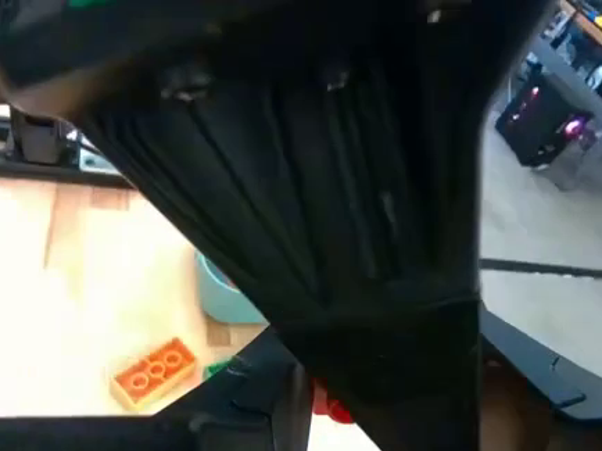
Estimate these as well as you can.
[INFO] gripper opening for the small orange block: 3.5 centimeters
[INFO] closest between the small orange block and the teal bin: the small orange block
